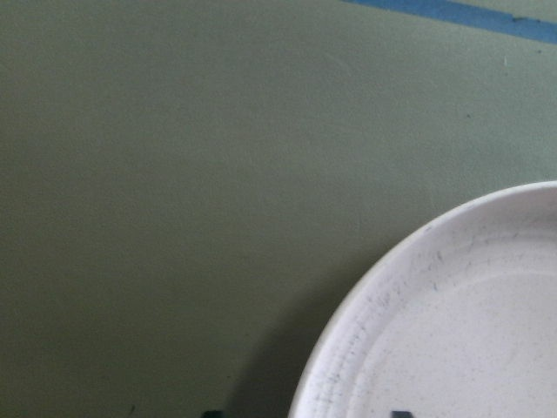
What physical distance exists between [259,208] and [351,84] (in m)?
0.068

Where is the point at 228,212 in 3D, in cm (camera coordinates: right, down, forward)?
(-2.1, 0.0, 17.1)

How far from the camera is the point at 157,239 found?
0.549ft

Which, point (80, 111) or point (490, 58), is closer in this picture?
point (80, 111)

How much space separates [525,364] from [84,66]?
227 millimetres

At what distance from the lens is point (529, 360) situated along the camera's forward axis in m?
0.179

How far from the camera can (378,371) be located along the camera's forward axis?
6.67 inches

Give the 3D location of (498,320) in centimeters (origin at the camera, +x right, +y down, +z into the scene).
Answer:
(9.7, 4.8, 17.8)

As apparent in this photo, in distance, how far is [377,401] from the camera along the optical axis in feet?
0.555

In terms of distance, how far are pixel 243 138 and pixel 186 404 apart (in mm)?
113

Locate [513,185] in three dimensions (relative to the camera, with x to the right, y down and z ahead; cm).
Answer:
(10.8, -1.2, 18.6)

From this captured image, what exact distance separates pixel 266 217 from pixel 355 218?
39mm

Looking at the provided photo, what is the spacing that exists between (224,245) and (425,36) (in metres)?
0.129

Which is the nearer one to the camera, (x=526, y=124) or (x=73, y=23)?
(x=73, y=23)

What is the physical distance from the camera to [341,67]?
0.581 feet

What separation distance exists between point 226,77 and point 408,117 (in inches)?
3.22

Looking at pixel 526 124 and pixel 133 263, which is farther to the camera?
pixel 526 124

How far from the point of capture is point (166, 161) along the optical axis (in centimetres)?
16.8

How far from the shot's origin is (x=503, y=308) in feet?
0.585

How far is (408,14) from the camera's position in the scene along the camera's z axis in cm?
18.1

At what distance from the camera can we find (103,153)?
16.5 centimetres
